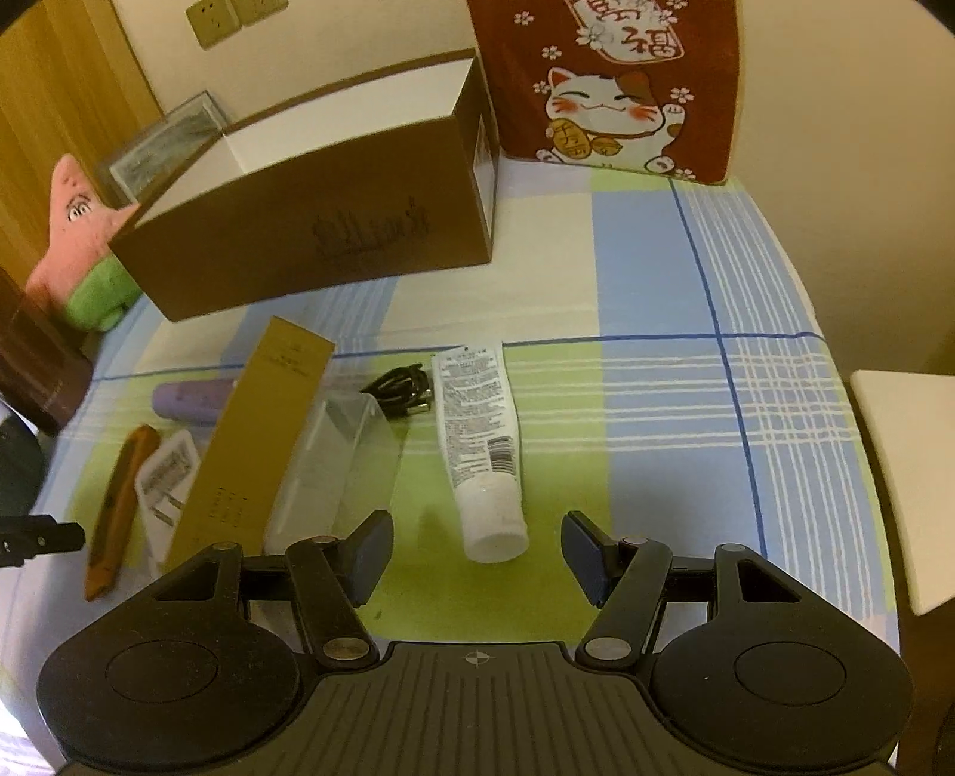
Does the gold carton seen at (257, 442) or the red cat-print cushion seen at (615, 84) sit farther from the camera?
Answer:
The red cat-print cushion.
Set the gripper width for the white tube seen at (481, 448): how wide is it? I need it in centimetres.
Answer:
Approx. 3.7 cm.
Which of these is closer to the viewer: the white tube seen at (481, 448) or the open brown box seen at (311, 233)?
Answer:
The white tube.
